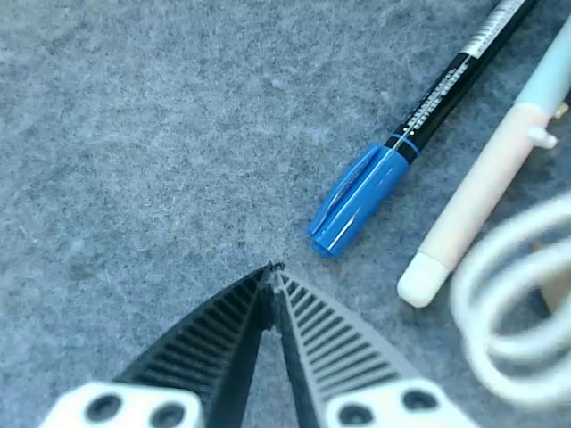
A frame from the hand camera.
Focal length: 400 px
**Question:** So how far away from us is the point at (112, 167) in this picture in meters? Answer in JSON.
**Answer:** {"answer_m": 0.153}

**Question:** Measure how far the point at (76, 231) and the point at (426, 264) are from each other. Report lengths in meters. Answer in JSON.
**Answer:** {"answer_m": 0.124}

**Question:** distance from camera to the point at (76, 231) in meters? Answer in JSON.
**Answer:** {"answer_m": 0.151}

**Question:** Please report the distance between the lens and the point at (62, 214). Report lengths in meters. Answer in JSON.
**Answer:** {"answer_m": 0.153}

